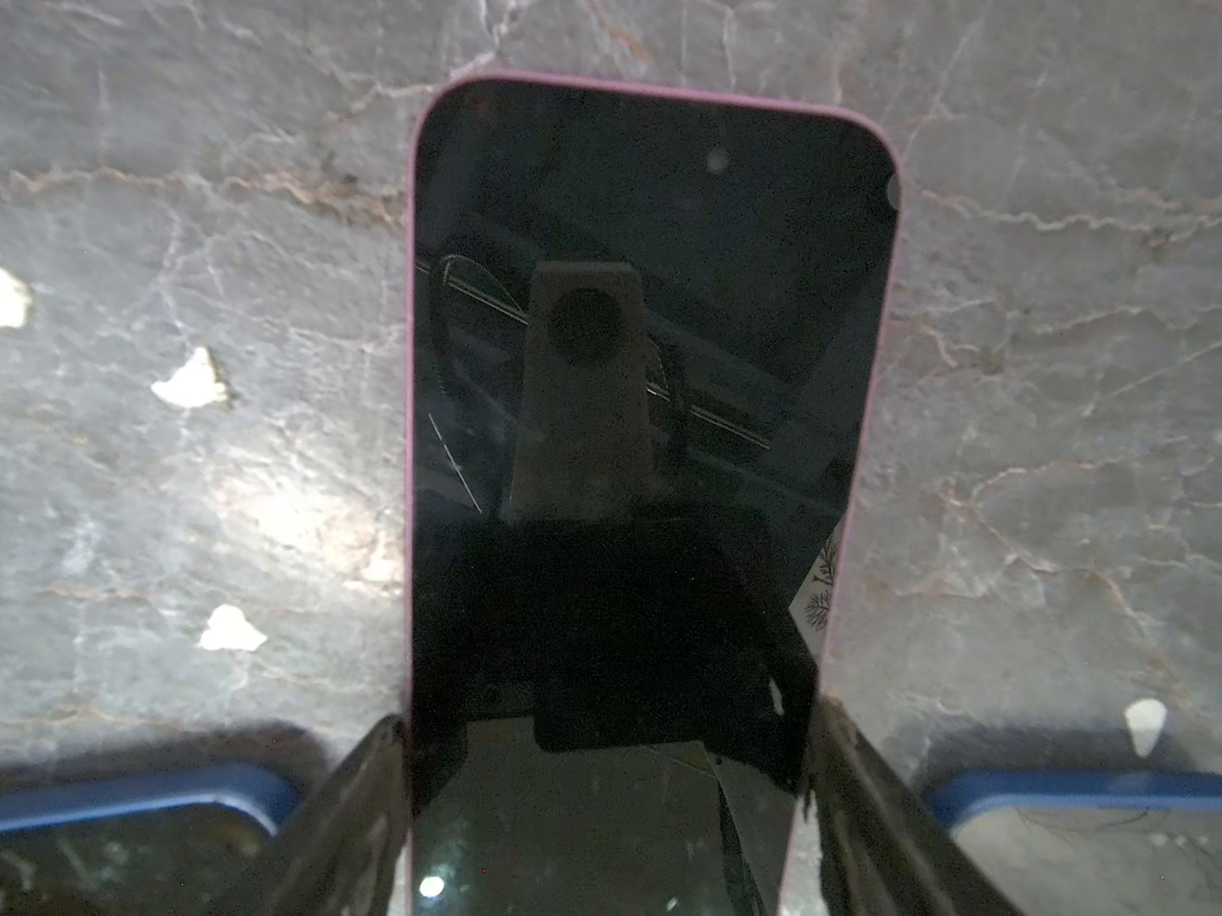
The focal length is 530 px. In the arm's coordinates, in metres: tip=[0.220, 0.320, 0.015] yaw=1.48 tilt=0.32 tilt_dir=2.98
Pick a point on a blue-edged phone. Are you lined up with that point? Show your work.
Blue-edged phone: at (68, 844)
Spot straight below the gripper: (599, 734)
Offset right in the image ≈ -0.087 m
Offset up in the image ≈ -0.010 m
Image right, in the arm's axes = (cos(yaw), sin(yaw)) = (cos(1.48), sin(1.48)) = (0.091, 0.996)
Image up, in the arm's axes = (-sin(yaw), cos(yaw)) = (-0.996, 0.091)
Move = offset right × image right + offset up × image up = -0.087 × (0.091, 0.996) + (-0.010) × (-0.996, 0.091) = (0.002, -0.088) m
Goal = tip + move = (0.220, 0.320) + (0.002, -0.088) = (0.222, 0.232) m
Distance to move = √(0.002² + (-0.088)²) = 0.088 m
Lined up (within 0.02 m)? 0.088 ≥ 0.02, so no
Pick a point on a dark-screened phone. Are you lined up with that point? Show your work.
Dark-screened phone: at (647, 361)
Spot straight below the gripper: (599, 734)
Offset right in the image ≈ 0.008 m
Offset up in the image ≈ 0.064 m
Image right, in the arm's axes = (cos(yaw), sin(yaw)) = (cos(1.48), sin(1.48)) = (0.091, 0.996)
Image up, in the arm's axes = (-sin(yaw), cos(yaw)) = (-0.996, 0.091)
Move = offset right × image right + offset up × image up = 0.008 × (0.091, 0.996) + 0.064 × (-0.996, 0.091) = (-0.063, 0.014) m
Goal = tip + move = (0.220, 0.320) + (-0.063, 0.014) = (0.157, 0.334) m
Distance to move = √((-0.063)² + 0.014²) = 0.065 m
Lined up (within 0.02 m)? 0.065 ≥ 0.02, so no
